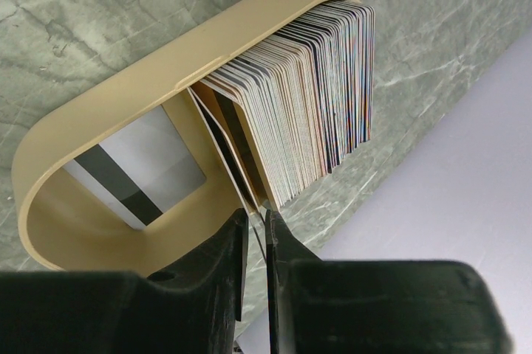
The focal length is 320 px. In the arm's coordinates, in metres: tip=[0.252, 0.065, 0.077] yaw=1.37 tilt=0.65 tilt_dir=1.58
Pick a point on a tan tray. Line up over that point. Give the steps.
Tan tray: pixel (75, 236)
Spot straight below the gripper: (199, 152)
Error right in the image ≈ -0.073 m
Error up in the image ≈ -0.012 m
Image right, in the arm's axes = (cos(yaw), sin(yaw)) = (cos(1.37), sin(1.37)) = (0.199, 0.980)
Image up, in the arm's axes = (-sin(yaw), cos(yaw)) = (-0.980, 0.199)
Move = error right × image right + error up × image up = -0.073 × (0.199, 0.980) + (-0.012) × (-0.980, 0.199) = (-0.003, -0.074) m
New position = tip + move = (0.252, 0.065) + (-0.003, -0.074) = (0.249, -0.009) m
Distance to move = √((-0.003)² + (-0.074)²) = 0.074 m
Lined up to begin with (within 0.02 m)? 0.074 ≥ 0.02, so no
